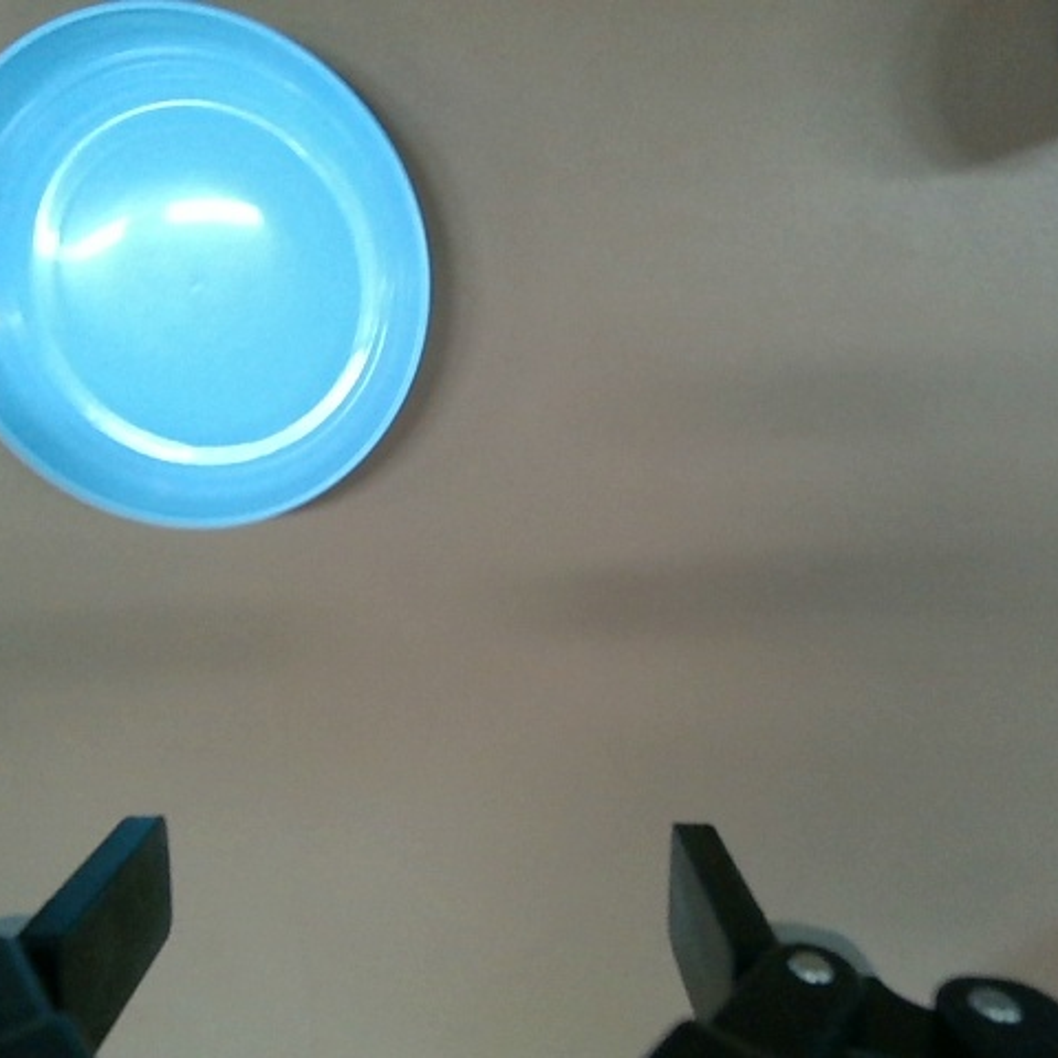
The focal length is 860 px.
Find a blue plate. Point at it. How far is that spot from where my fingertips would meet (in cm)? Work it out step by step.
Where the fingertips would meet: at (427, 843), depth: about 16.4 cm
Blue plate: at (177, 258), depth: about 34.9 cm
Forward = object depth - fingertip depth = 34.9 - 16.4 = 18.5 cm
Right of the fingertips: about -11.5 cm
Down from the fingertips: about -17.2 cm
Distance = sqrt(forward^2 + right^2 + down^2) = sqrt(18.5^2 + (-11.5)^2 + (-17.2)^2) = 27.8 cm
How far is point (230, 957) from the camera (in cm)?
45.6
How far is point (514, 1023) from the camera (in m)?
0.469
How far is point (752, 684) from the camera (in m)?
0.409
